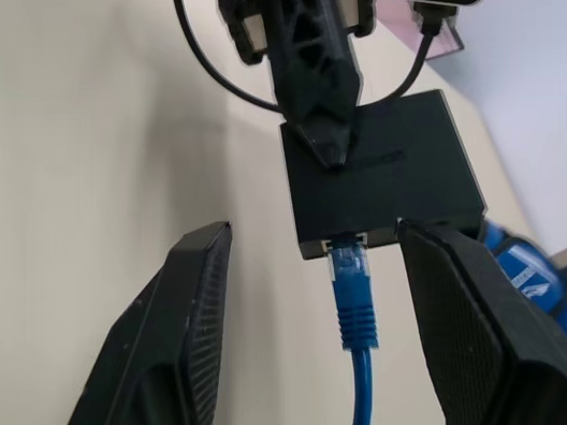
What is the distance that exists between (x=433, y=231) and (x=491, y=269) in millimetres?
16

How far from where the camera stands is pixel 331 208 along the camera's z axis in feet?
0.44

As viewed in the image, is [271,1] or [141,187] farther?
[141,187]

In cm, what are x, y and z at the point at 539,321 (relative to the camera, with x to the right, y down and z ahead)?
(3.8, 1.6, 6.4)

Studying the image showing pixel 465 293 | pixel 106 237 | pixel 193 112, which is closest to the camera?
pixel 465 293

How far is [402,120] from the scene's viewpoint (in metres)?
0.14

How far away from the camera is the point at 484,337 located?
0.06 metres

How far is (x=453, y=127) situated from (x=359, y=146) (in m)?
0.03

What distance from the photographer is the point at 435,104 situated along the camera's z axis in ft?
0.46

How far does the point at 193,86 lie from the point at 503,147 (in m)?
0.72

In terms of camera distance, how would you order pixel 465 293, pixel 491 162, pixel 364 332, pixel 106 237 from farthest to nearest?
pixel 491 162
pixel 106 237
pixel 364 332
pixel 465 293

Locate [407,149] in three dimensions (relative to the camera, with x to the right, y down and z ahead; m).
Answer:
(0.040, -0.020, 0.136)

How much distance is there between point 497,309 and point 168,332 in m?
0.05

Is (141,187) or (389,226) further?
(141,187)

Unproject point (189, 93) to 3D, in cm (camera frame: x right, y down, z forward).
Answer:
(-6.5, -8.3, 29.0)

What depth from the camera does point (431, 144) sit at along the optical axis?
136 mm

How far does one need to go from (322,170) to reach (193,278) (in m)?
0.07

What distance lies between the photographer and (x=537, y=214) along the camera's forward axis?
0.77m

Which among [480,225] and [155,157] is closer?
[480,225]

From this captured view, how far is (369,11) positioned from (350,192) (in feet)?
0.28

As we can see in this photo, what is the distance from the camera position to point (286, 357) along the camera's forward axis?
235 mm

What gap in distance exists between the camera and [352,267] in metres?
0.13

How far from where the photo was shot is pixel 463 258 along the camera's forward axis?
2.97 inches
